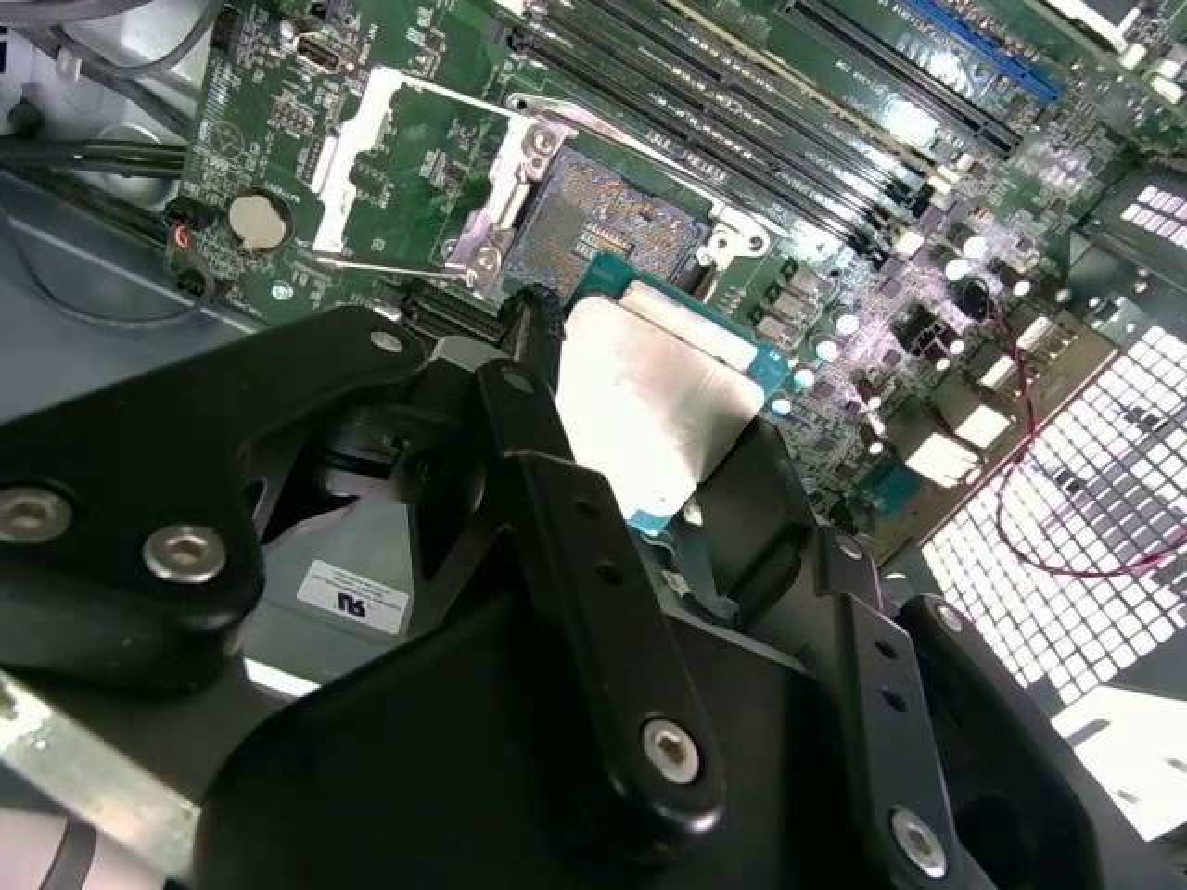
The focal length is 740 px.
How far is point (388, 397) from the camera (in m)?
0.10
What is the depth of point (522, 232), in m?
0.26
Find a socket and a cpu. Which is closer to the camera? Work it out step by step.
Socket: at (605, 216), depth ≈ 25.8 cm
Cpu: at (640, 408), depth ≈ 15.2 cm
Comparison: 15.2 < 25.8
Closer to the camera: cpu
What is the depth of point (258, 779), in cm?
5.5
